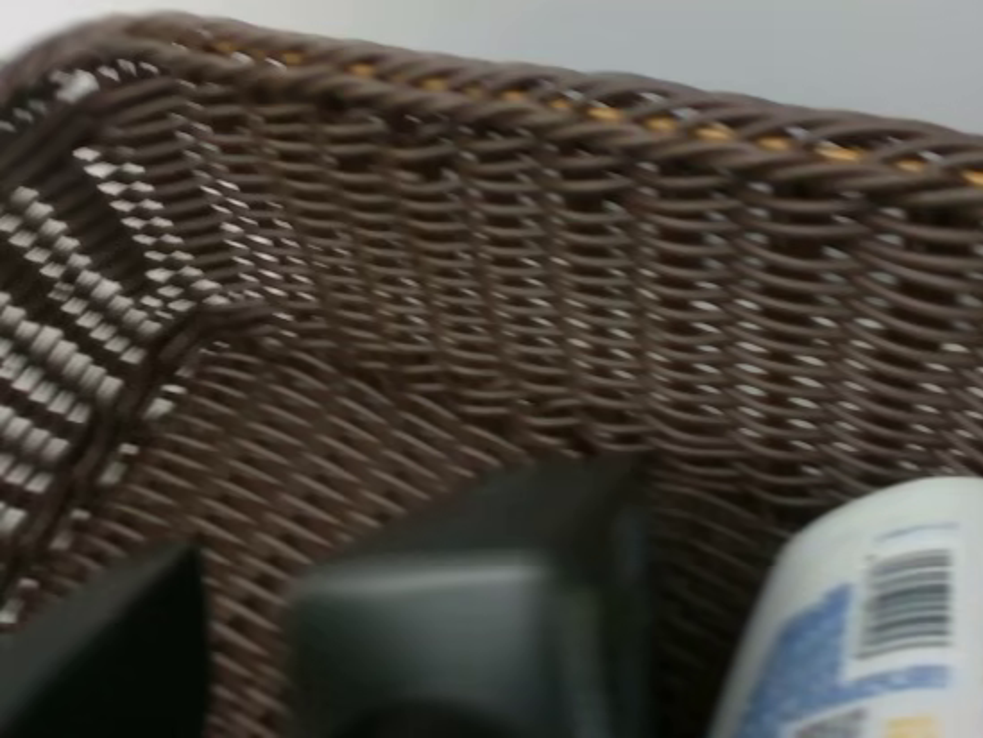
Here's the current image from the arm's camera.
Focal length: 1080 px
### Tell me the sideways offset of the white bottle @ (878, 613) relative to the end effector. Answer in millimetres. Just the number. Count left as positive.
-44

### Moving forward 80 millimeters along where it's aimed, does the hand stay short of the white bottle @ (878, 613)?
No.

